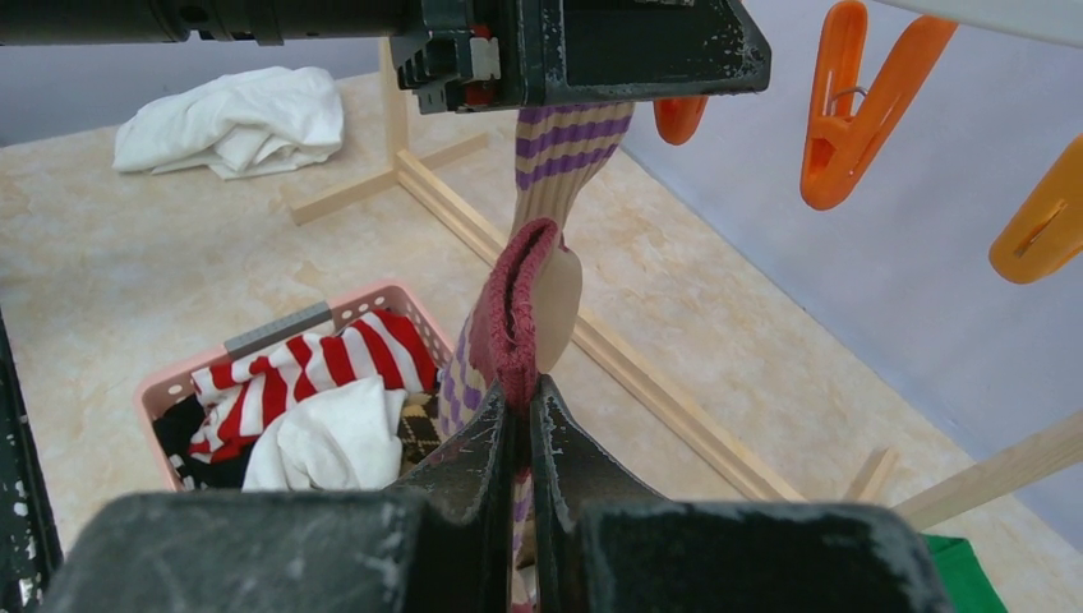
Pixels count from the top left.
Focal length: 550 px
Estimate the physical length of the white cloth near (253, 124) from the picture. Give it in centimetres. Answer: 25 cm
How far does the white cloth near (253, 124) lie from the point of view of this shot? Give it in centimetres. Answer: 61 cm
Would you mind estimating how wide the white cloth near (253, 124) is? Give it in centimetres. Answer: 12 cm
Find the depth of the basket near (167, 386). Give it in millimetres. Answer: 388 mm
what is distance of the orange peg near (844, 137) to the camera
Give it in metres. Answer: 0.16 m
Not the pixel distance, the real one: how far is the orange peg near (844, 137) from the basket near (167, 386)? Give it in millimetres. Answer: 434 mm
